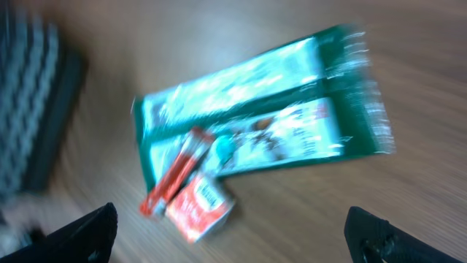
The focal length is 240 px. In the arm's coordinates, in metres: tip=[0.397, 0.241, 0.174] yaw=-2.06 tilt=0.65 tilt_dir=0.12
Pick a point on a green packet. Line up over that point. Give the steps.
Green packet: at (289, 108)
Where the gripper would land: (297, 176)
Offset right in the image ≈ -0.006 m
Offset up in the image ≈ 0.075 m
Image right, in the arm's axes = (cos(yaw), sin(yaw)) = (cos(-2.06), sin(-2.06)) = (-0.470, -0.883)
Image up, in the arm's axes = (-sin(yaw), cos(yaw)) = (0.883, -0.470)
Move = offset right × image right + offset up × image up = -0.006 × (-0.470, -0.883) + 0.075 × (0.883, -0.470) = (0.069, -0.030) m
New position = tip + move = (0.397, 0.241) + (0.069, -0.030) = (0.466, 0.211) m
Length of the move = √(0.069² + (-0.030)²) = 0.075 m
Lined up before moving (within 0.02 m)? 0.075 ≥ 0.02, so no
